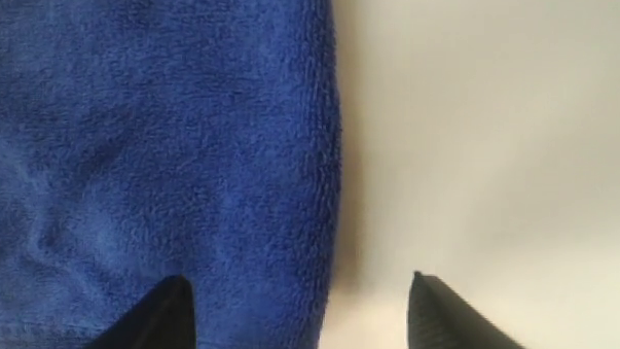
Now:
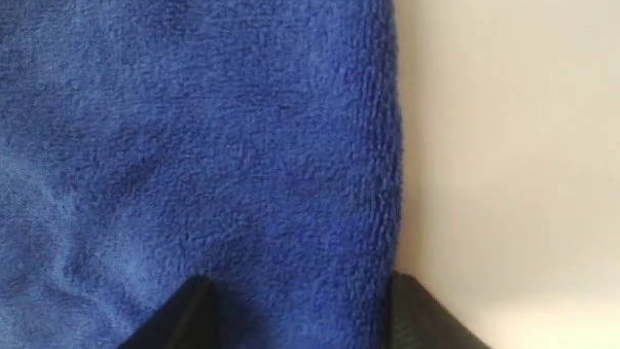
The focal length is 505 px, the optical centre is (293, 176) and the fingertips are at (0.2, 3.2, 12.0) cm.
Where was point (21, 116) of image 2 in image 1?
out of view
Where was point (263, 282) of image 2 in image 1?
[220, 249]
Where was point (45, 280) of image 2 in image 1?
[21, 252]
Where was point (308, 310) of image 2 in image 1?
[260, 271]
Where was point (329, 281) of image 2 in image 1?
[278, 245]
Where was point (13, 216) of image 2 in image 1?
out of view
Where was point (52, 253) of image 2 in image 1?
[28, 227]
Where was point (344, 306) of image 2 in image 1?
[292, 265]
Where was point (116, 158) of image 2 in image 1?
[86, 138]
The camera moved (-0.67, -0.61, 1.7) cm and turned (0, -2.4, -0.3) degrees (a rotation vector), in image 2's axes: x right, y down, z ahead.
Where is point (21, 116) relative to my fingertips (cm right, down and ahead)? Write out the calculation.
In image 1: out of view, so can't triangulate
Depth by eye ~ 12.9 cm
Right of the camera = (x - centre x) * depth / focal length = (21 - 293) * 12.9 / 505 = -6.9 cm
Down from the camera = (y - centre y) * depth / focal length = (116 - 176) * 12.9 / 505 = -1.5 cm
From the fingertips = (right, down, depth) - fingertips = (-6.9, -1.5, 12.9) - (0.2, 3.2, 12.0) = (-7.1, -4.7, 0.9) cm
Would the fingertips close on that exact spot? no
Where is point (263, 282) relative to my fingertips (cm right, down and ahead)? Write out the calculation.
In image 1: (220, 249)
Lens distortion: small
With the camera's turn undone = (220, 249) rotated by (0, 2.4, 0.3) degrees = (241, 248)
Shift in y = 248 - 282 = -34 px
Pixels from centre = 248 - 176 = 72 px
Depth = (focal length * move down - pixels from centre * move ahead) / shift = (505 * (-0.61) - 72 * 1.7) / (-34) = (-308.05 - 122.4) / (-34) = -430.45 / (-34) = 12.7 cm
Right of the camera = (x - centre x) * depth / focal length = (263 - 293) * 12.7 / 505 = -0.8 cm
Down from the camera = (y - centre y) * depth / focal length = (282 - 176) * 12.7 / 505 = 2.7 cm
From the fingertips = (right, down, depth) - fingertips = (-0.8, 2.7, 12.7) - (0.2, 3.2, 12.0) = (-1.0, -0.5, 0.7) cm
Would the fingertips close on that exact spot? maybe
